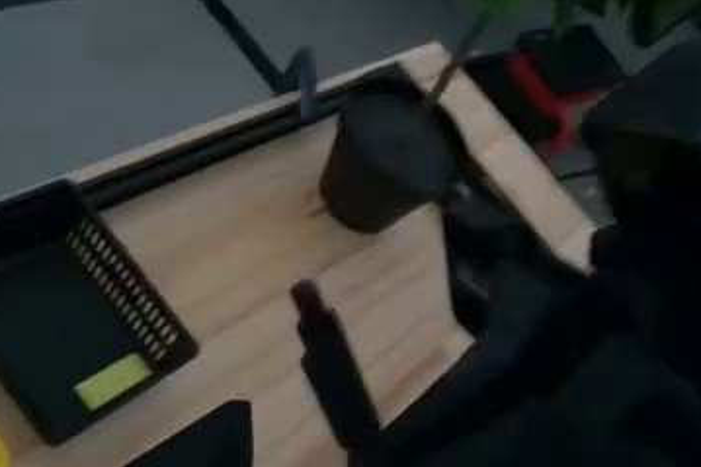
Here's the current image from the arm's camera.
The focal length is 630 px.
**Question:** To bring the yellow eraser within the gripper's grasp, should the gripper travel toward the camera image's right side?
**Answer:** no

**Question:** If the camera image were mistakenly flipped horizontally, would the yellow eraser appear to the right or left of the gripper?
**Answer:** right

